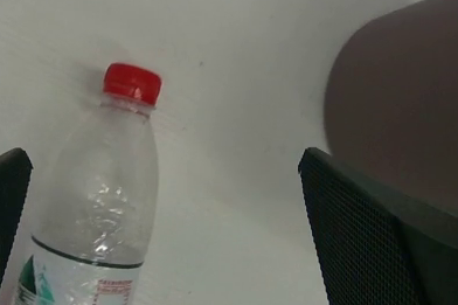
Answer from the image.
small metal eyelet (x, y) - no small metal eyelet in this image
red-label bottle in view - yes
